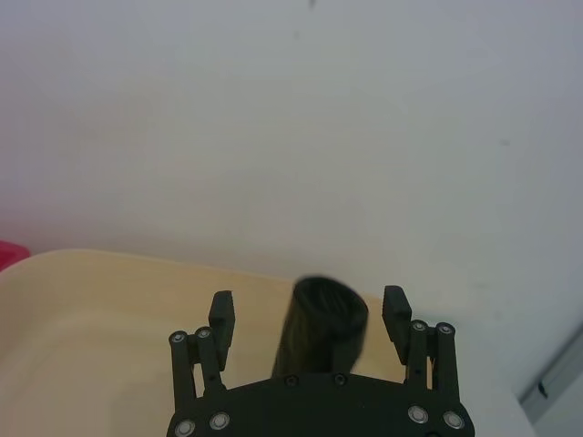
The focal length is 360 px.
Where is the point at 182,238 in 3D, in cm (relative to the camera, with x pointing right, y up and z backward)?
(-11.6, -2.1, -37.7)

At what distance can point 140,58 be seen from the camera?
29.0 cm

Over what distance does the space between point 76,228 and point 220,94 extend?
21.0 centimetres

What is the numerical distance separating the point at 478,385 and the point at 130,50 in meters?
0.42

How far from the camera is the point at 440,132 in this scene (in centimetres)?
30.8

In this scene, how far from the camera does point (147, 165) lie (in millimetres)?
338

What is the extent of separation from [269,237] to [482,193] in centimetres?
21.0

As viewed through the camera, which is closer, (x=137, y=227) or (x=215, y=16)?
(x=215, y=16)

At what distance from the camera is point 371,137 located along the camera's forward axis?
0.31m

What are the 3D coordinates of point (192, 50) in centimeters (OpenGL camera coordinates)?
(-8.1, 13.5, -28.6)

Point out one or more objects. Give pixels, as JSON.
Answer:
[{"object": "bag", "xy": [323, 330]}]

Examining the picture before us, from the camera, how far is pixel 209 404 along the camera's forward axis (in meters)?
0.10

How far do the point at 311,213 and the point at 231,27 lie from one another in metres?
0.18

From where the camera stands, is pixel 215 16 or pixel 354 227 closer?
pixel 215 16

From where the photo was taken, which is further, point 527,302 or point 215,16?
point 527,302

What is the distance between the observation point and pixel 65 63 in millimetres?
292

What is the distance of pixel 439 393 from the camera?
0.350ft

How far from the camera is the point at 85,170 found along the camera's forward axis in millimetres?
340
